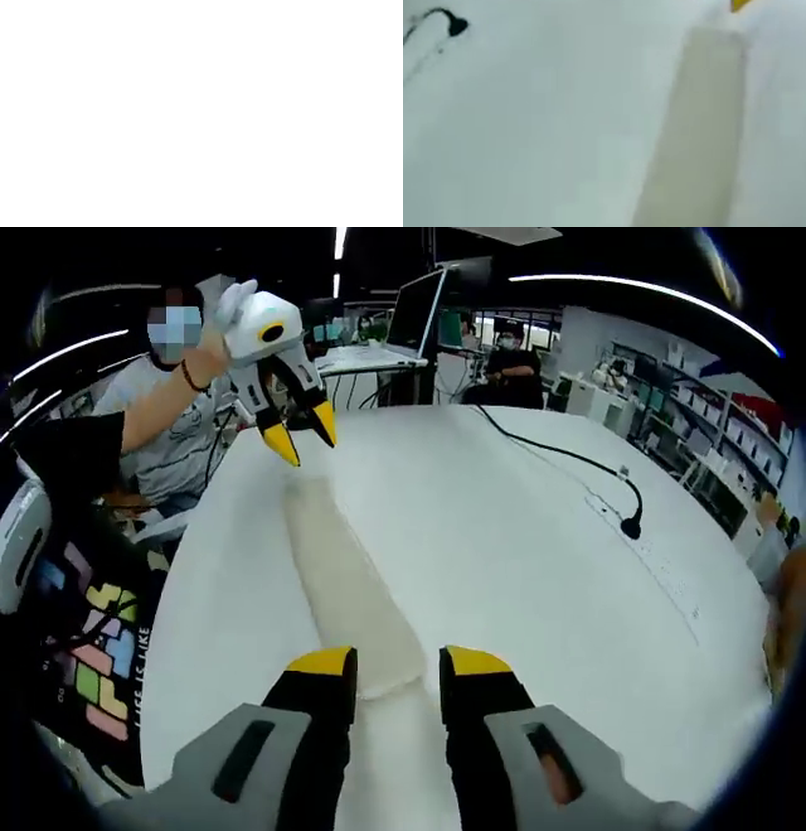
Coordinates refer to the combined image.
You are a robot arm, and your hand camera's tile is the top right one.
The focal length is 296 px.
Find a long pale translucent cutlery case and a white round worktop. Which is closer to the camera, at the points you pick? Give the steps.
Long pale translucent cutlery case: at (687, 154), depth: about 21.0 cm
White round worktop: at (509, 128), depth: about 25.5 cm
Comparison: 21.0 < 25.5
Closer: long pale translucent cutlery case
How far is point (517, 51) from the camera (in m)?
0.33
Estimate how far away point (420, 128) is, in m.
0.27
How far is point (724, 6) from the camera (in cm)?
33.4
